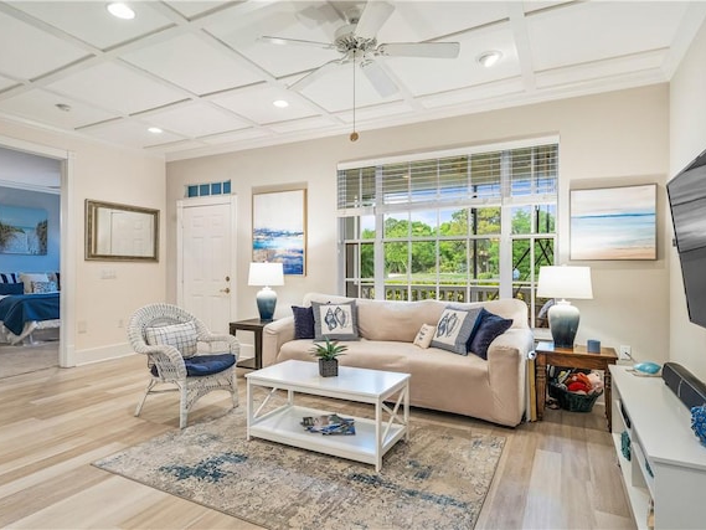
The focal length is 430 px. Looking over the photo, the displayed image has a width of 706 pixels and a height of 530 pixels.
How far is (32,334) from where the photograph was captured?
20.2 feet

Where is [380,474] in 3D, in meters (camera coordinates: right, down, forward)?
(0.15, 1.15, 2.33)

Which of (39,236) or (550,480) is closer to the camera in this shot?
(550,480)

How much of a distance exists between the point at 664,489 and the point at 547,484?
92cm

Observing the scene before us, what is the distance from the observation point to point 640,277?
3.40m

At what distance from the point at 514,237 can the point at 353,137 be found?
182 centimetres

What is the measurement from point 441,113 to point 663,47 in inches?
68.5

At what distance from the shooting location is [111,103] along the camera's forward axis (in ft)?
12.7

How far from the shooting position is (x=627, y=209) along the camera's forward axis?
11.2 feet

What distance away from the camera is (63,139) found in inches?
184

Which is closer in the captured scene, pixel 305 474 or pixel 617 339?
pixel 305 474

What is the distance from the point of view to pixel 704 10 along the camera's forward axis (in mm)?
2422

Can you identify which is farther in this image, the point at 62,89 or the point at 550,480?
the point at 62,89

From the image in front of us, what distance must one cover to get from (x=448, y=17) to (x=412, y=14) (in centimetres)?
23

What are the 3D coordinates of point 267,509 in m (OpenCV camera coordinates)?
(-0.40, 1.15, 1.99)

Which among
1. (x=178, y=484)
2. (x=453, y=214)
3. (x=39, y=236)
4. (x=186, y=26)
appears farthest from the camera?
(x=39, y=236)

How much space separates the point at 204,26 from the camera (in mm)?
2608

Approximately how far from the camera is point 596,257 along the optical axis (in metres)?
3.53

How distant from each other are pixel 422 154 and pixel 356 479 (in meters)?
3.11

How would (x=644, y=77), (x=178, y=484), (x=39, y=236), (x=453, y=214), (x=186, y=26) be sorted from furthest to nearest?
(x=39, y=236) → (x=453, y=214) → (x=644, y=77) → (x=186, y=26) → (x=178, y=484)

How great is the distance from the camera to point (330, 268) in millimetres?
4757

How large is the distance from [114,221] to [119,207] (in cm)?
19

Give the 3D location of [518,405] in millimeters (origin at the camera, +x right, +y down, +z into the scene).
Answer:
(1139, 970, 2971)
